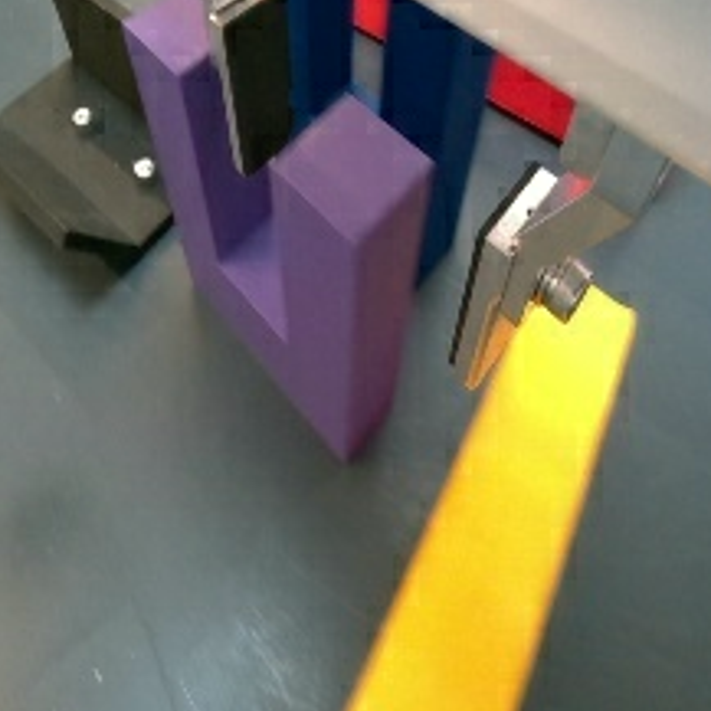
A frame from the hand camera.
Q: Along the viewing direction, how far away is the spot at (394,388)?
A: about 20.4 centimetres
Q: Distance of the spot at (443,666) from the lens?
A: about 14.4 centimetres
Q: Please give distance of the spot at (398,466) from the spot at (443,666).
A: about 7.0 centimetres
